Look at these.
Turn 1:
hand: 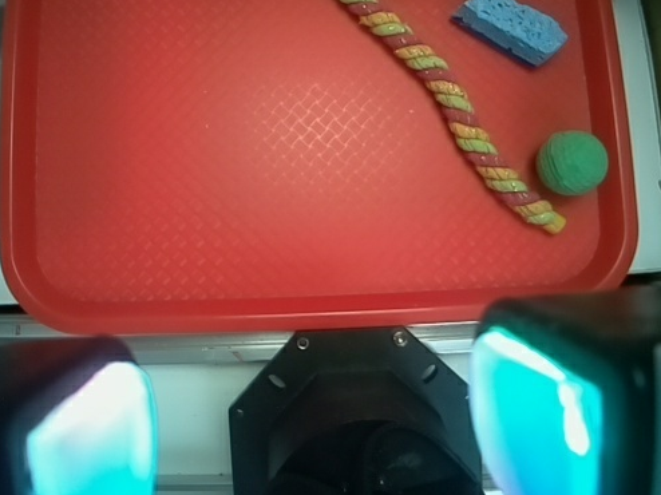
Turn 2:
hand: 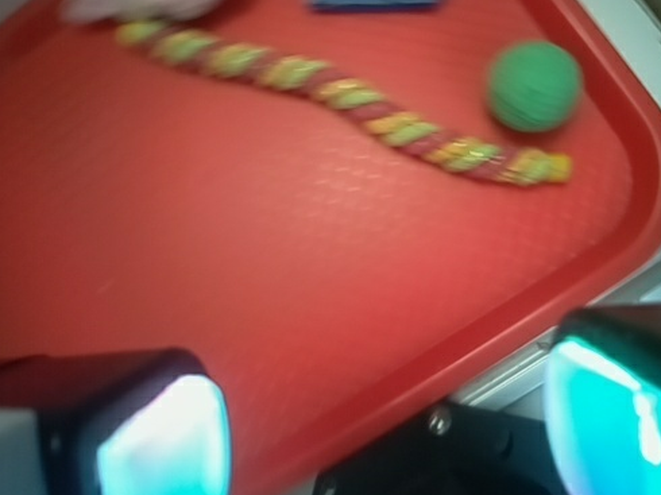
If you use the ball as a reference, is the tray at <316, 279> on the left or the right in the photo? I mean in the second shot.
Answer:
left
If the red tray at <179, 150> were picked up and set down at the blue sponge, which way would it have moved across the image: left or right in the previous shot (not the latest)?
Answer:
right
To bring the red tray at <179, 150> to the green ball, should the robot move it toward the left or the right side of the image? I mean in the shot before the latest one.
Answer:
right
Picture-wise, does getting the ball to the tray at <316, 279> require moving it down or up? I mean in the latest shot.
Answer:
down
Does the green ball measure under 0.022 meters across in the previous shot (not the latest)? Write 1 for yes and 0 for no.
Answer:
0
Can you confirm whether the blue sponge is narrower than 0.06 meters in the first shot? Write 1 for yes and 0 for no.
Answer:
1
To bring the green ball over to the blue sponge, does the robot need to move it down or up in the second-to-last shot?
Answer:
up
